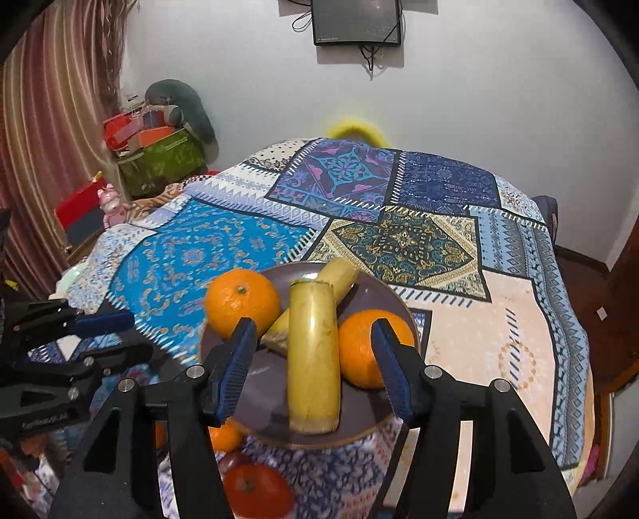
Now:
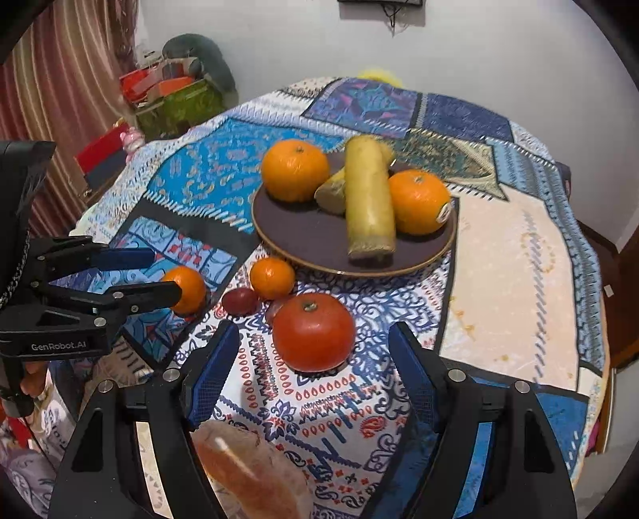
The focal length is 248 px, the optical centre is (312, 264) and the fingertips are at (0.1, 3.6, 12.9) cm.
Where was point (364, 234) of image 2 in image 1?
[301, 417]
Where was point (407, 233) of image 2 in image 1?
[359, 387]
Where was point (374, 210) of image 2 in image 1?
[314, 389]
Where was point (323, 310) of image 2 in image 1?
[260, 490]
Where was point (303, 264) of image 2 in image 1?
[247, 431]
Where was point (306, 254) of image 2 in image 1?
[251, 413]
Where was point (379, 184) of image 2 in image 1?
[322, 352]
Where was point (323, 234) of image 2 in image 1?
[270, 385]
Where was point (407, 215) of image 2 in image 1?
[357, 376]
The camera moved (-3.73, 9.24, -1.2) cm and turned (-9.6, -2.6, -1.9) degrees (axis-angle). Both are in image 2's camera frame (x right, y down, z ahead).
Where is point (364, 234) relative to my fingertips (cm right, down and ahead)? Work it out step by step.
Match in image 1: (301, 417)
Lens distortion: too large to triangulate
Estimated depth ≈ 16.0 cm
Right of the camera = (x − centre x) × depth ÷ focal length = (364 − 312) × 16.0 ÷ 248 = 3.4 cm
Down from the camera = (y − centre y) × depth ÷ focal length = (234 − 264) × 16.0 ÷ 248 = -1.9 cm
Offset = (right, down, depth) − fingertips = (3.4, -1.9, 16.0) − (0.1, 3.6, 12.9) = (3.3, -5.5, 3.1) cm
If I closed now, would that point be between the fingertips? no
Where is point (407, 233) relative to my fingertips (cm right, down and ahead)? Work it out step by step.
Match in image 1: (359, 387)
Lens distortion: too large to triangulate
Estimated depth ≈ 19.9 cm
Right of the camera ≈ 8.1 cm
Down from the camera ≈ -2.6 cm
Offset = (right, down, depth) − fingertips = (8.1, -2.6, 19.9) − (0.1, 3.6, 12.9) = (8.0, -6.2, 7.0) cm
If I closed now, would that point be between the fingertips? no
